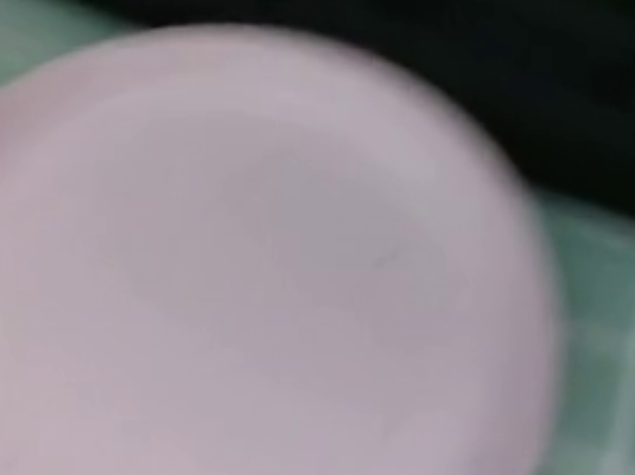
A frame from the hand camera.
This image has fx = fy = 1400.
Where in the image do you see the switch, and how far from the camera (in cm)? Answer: I can't spot any switch.
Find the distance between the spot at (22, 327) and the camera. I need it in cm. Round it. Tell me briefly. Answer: Around 41 cm.
